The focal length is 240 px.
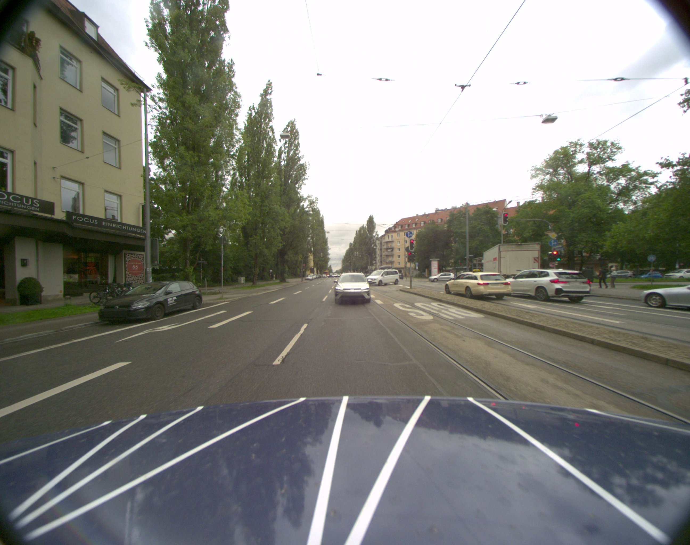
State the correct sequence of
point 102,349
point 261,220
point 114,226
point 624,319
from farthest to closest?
point 261,220
point 114,226
point 624,319
point 102,349

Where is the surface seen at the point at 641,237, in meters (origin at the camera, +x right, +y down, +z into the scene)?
(25.25, -3.20, 20.75)

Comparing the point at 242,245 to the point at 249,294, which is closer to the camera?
the point at 249,294

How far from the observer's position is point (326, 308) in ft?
37.6

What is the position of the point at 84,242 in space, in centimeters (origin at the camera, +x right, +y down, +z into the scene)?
(-1762, -217, 1629)

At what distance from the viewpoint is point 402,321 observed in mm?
7961

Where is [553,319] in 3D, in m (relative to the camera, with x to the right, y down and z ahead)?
(6.81, 1.45, 7.99)

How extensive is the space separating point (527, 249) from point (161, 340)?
71.1 feet

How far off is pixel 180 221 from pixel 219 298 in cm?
553

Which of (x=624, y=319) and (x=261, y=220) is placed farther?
(x=261, y=220)

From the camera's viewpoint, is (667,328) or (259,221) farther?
(259,221)

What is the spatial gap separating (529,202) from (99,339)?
5923 centimetres

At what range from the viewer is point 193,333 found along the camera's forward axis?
7.42 m

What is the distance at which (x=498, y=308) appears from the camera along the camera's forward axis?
1025 centimetres

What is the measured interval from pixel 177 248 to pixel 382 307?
29.1 metres

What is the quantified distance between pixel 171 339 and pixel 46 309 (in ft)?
36.6

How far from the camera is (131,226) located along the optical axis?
61.4 ft

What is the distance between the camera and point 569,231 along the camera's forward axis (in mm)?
41506

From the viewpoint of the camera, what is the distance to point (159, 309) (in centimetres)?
915

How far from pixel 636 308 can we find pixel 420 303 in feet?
29.3

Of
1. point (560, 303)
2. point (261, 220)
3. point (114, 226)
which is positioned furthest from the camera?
point (261, 220)

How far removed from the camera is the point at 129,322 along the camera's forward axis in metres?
8.22

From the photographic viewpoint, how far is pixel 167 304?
9.52m
